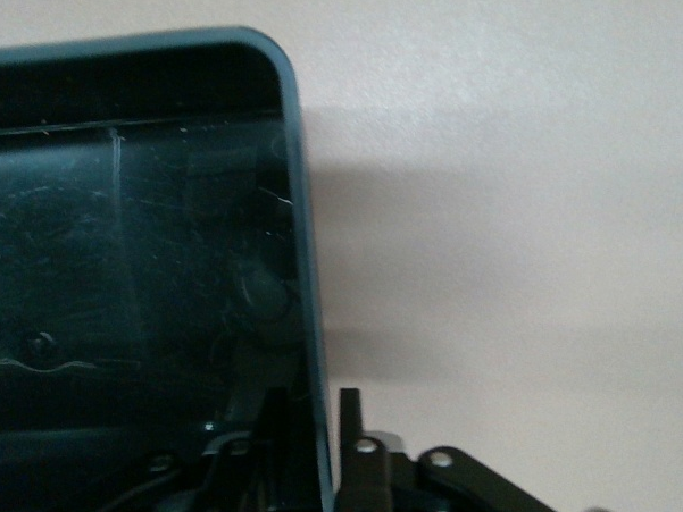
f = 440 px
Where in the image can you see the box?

(124, 261)

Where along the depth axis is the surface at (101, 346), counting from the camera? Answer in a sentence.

The surface at (101, 346) lies at roughly 0.209 m from the camera.

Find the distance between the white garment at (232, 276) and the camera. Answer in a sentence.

I can't spot any white garment.

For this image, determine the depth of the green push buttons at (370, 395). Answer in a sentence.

I don't see any green push buttons in this image.

